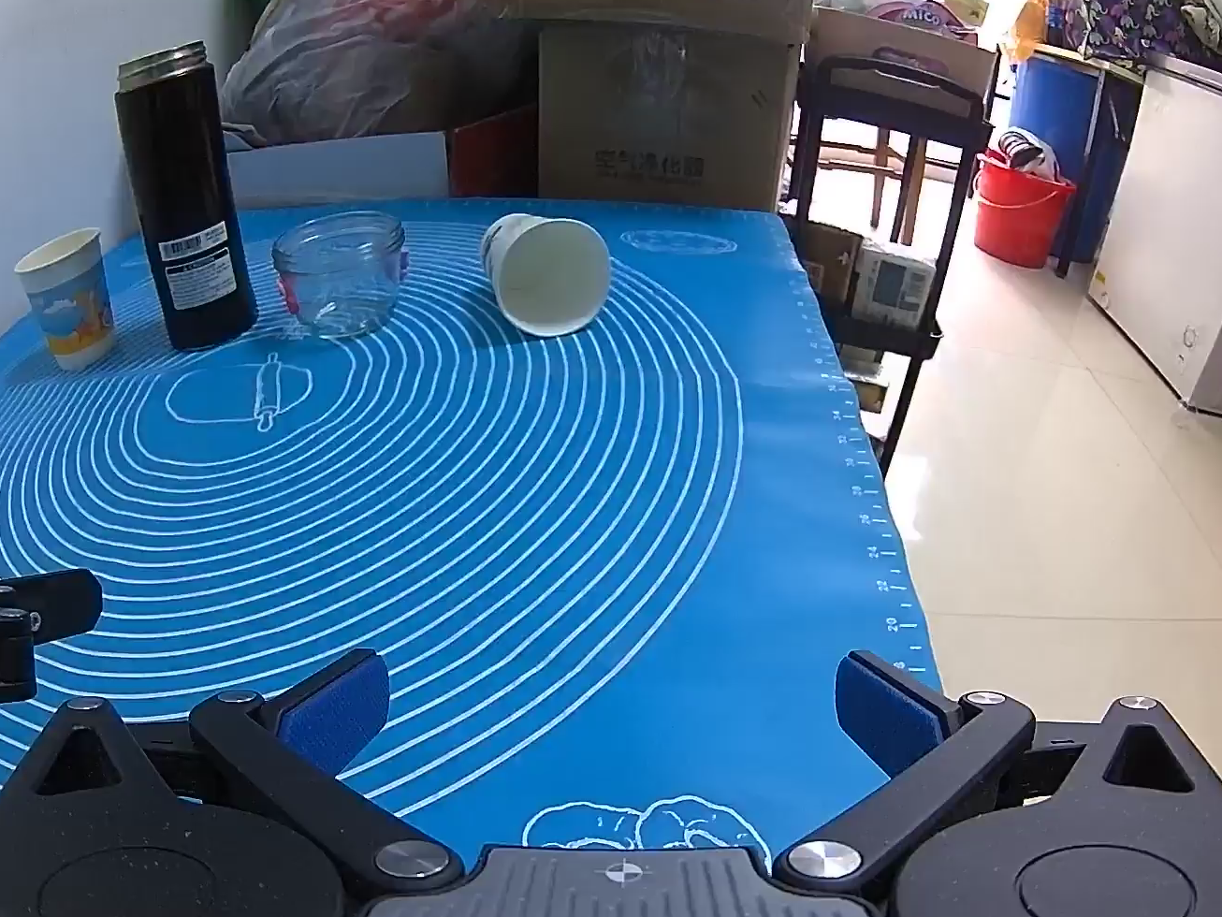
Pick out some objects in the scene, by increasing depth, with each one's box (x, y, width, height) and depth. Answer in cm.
- black bottle: [115, 42, 142, 308]; 29.2 cm
- paper cup: [15, 229, 100, 142]; 33.2 cm
- clear glass jar: [272, 211, 134, 127]; 36.6 cm
- paper cup: [481, 213, 129, 124]; 37.9 cm
- cardboard box: [805, 7, 193, 106]; 56.4 cm
- black rolling cart: [792, 56, 199, 417]; 58.0 cm
- cardboard box: [538, 23, 259, 188]; 60.0 cm
- cardboard box: [226, 105, 312, 104]; 64.5 cm
- cardboard box: [782, 214, 81, 90]; 72.1 cm
- blue barrel: [1009, 50, 133, 212]; 169.4 cm
- red bucket: [975, 152, 101, 117]; 179.9 cm

